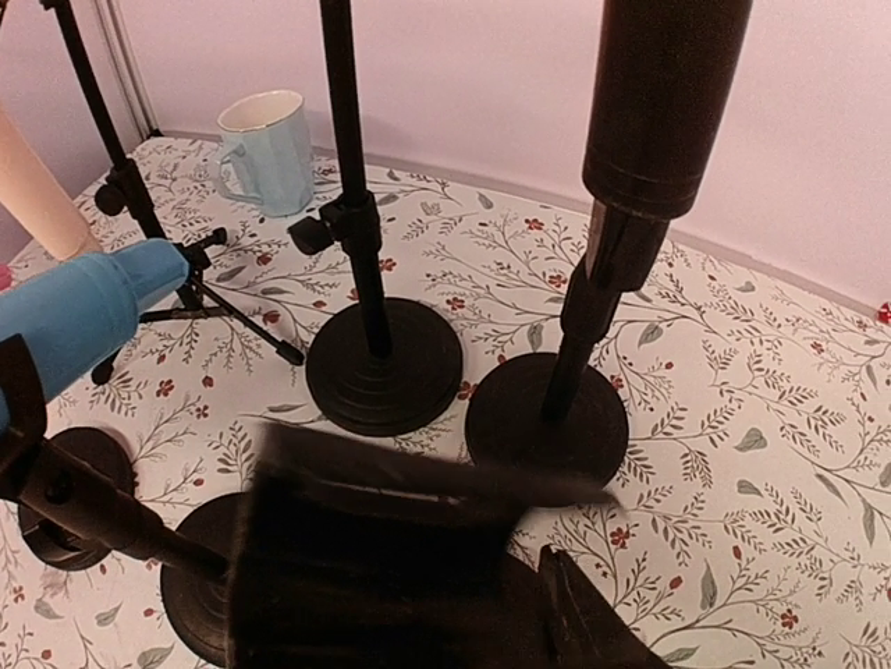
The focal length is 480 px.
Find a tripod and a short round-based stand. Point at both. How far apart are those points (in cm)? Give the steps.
Tripod: at (125, 191), depth ≈ 24.6 cm
Short round-based stand: at (506, 431), depth ≈ 29.3 cm
Gap in the image plane ≈ 28.6 cm
Depth gap = 29.3 - 24.6 = 4.7 cm
Straight-line distance = sqrt(gap in the image plane^2 + depth gap^2) = sqrt(28.6^2 + 4.7^2) = 29.0 cm
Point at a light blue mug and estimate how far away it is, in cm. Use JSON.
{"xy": [267, 149], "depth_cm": 37.5}
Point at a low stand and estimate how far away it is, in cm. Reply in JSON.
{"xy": [384, 363], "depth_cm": 32.1}
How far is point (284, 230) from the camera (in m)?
0.439
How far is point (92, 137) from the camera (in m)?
0.558
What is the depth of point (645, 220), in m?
0.114
